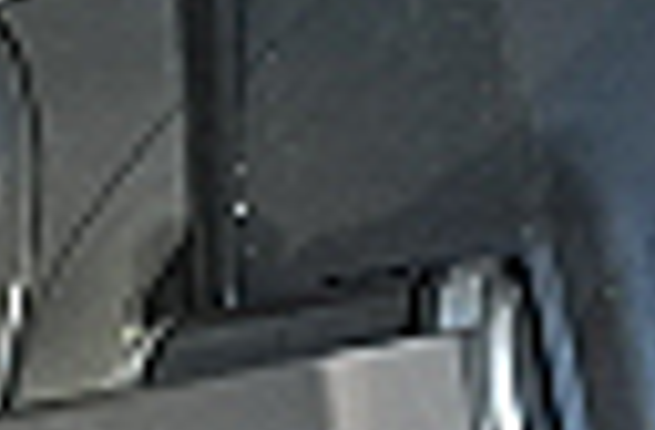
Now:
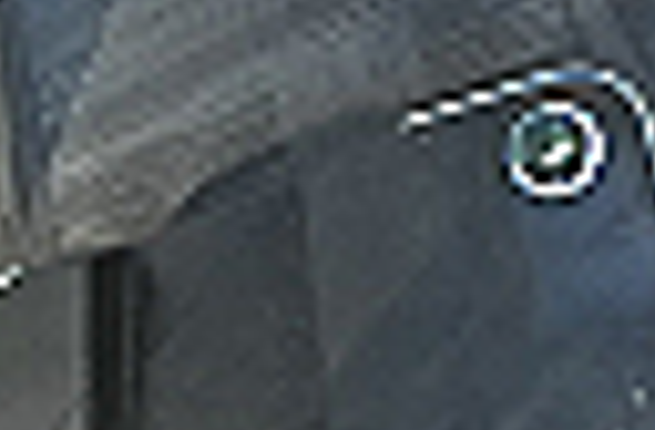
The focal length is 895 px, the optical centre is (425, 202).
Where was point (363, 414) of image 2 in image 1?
[574, 108]
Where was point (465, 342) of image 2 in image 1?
out of view
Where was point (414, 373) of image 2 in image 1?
[646, 58]
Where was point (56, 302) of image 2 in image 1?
out of view
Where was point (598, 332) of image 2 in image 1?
out of view
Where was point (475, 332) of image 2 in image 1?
out of view
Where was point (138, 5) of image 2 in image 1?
out of view
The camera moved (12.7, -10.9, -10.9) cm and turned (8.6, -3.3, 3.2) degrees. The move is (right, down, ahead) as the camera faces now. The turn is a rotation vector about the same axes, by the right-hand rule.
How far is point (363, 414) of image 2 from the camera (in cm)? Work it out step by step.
Match in image 1: (574, 108)
Lens distortion: small
With the camera's turn undone = (574, 108) rotated by (-8.6, 3.3, -3.2) degrees = (625, 233)
Shift in x = 625 − 363 = 262 px
Pixels from centre = 625 − 425 = 200 px
Depth = (focal length × move right − pixels from centre × move ahead) ÷ shift = (895 × 12.7 − 200 × (-10.9)) ÷ 262 = (11366.5 − (-2180)) ÷ 262 = 13546.5 ÷ 262 = 51.7 cm
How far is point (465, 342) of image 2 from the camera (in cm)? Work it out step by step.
Match in image 1: out of view, so can't triangulate
Depth by eye ≈ 50.5 cm
